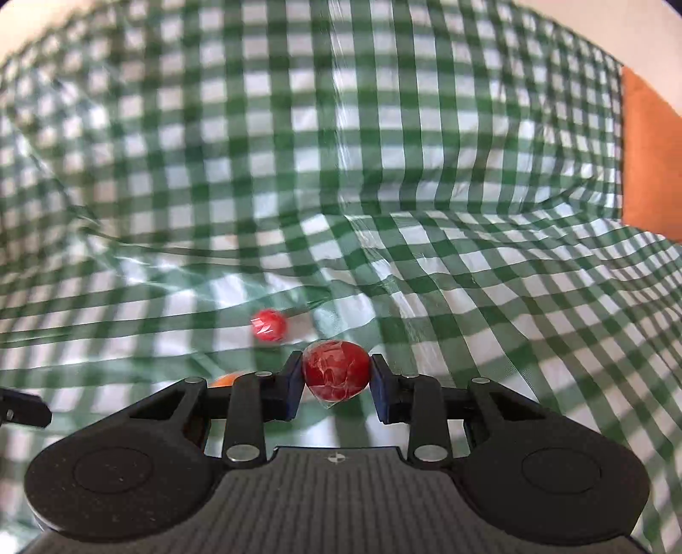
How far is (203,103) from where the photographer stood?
351mm

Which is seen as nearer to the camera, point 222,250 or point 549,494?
point 549,494

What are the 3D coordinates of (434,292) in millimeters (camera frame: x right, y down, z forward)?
(100, 7, 322)

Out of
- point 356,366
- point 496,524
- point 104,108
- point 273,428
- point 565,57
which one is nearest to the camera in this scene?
point 496,524

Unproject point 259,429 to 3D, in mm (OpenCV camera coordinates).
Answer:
(-18, 33, 67)

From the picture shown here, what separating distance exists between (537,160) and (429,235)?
28.0 cm

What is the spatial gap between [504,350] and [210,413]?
266mm

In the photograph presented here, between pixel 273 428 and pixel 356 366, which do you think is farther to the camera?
pixel 273 428

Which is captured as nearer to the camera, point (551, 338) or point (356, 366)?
point (356, 366)

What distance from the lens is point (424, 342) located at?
27.4 centimetres

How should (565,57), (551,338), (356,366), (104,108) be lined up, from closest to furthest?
(356,366)
(551,338)
(104,108)
(565,57)

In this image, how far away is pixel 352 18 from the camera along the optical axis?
0.33 meters

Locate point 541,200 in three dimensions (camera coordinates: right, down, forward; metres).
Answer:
(0.377, -0.158, 0.492)

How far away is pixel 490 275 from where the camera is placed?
0.35 meters

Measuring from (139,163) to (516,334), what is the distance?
1.691 ft

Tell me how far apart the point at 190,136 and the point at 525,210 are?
0.56 m

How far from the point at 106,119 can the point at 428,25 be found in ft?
1.61

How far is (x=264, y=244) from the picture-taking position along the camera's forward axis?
399 millimetres

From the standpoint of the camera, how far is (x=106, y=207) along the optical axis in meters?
0.37

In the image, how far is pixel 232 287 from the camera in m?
0.32

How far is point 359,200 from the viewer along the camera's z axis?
436mm

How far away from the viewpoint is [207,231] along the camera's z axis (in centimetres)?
40.9

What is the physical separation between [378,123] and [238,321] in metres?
0.32
